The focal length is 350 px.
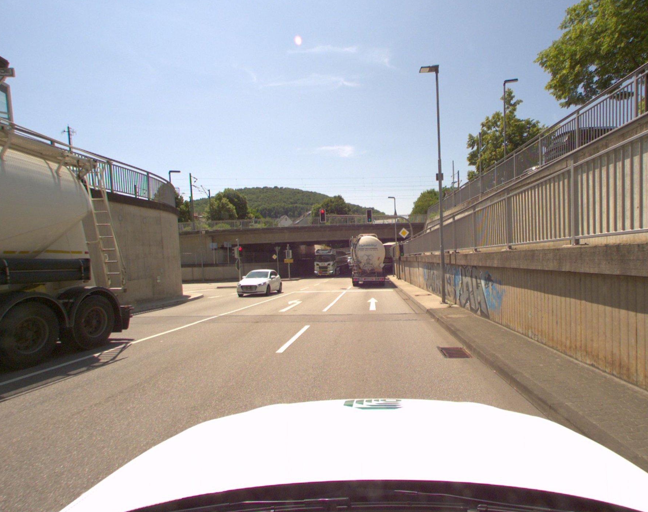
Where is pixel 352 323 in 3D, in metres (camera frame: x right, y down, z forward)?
(0.84, 1.82, 9.54)

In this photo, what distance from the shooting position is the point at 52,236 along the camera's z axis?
6.92 meters

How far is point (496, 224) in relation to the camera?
7.64 m

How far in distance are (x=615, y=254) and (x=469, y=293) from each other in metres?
6.37

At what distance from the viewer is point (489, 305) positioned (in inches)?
319

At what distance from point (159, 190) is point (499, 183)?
16690 millimetres

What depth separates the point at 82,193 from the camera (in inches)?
297

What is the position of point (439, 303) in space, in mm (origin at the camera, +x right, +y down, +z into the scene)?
(4119, 1667, 12011)

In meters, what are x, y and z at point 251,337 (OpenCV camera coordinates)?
(-1.57, 1.83, 8.21)

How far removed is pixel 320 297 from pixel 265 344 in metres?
11.4

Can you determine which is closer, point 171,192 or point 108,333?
point 108,333

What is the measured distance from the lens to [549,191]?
5.26 meters

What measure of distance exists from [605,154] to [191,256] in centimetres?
4809

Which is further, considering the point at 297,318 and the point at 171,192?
the point at 171,192

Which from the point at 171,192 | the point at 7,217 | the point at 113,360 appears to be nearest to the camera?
the point at 7,217

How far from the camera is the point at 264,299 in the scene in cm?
1804

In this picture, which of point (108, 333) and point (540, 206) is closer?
point (540, 206)

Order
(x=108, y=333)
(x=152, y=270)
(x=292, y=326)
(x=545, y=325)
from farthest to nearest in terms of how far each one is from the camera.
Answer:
1. (x=152, y=270)
2. (x=292, y=326)
3. (x=108, y=333)
4. (x=545, y=325)

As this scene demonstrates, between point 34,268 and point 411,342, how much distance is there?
667 cm

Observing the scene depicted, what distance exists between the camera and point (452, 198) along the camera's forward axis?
27.0 metres

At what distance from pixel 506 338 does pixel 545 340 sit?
768mm

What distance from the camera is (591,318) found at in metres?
4.11

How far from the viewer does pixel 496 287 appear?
7580 millimetres
